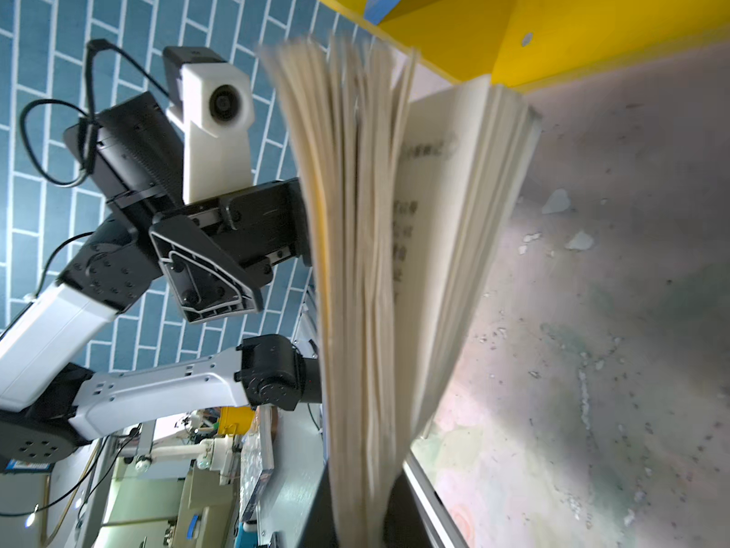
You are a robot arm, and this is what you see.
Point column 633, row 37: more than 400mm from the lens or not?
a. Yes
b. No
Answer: b.
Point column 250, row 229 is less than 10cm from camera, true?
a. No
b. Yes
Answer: a.
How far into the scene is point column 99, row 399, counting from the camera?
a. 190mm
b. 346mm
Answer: b.
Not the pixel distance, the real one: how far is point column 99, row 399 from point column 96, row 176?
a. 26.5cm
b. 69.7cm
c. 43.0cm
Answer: a.
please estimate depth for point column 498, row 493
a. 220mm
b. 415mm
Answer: a.
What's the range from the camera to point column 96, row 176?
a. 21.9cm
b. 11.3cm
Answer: a.
